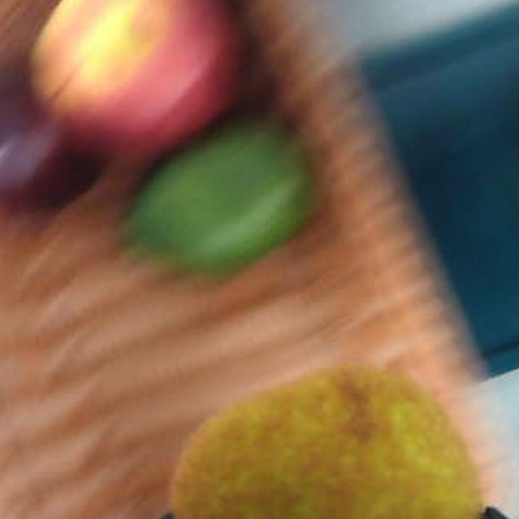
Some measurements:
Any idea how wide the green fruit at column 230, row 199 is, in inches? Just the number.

2.1

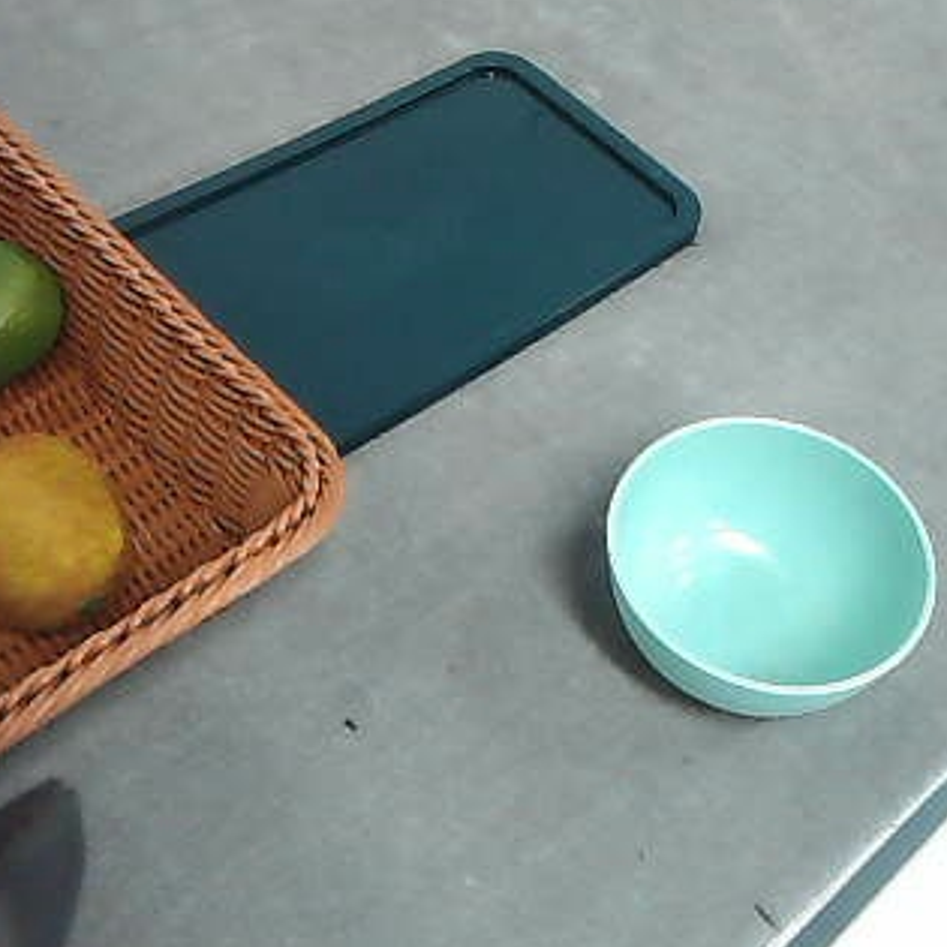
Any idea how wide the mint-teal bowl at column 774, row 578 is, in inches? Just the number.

4.7

